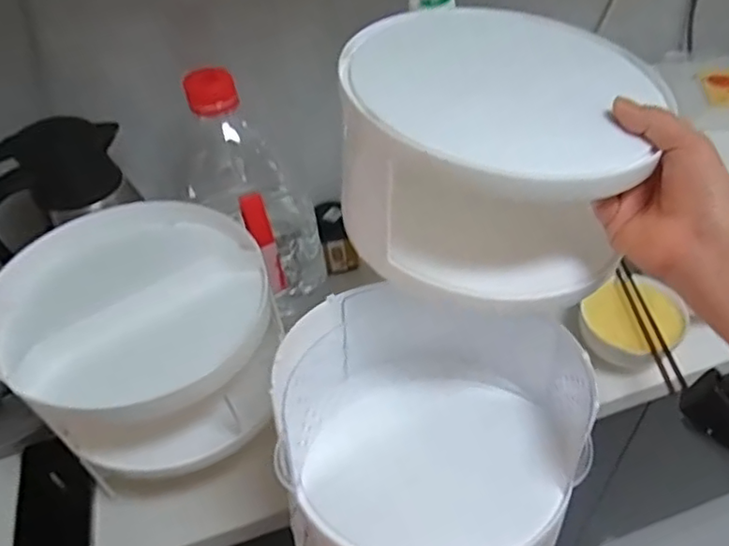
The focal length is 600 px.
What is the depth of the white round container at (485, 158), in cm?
46.0
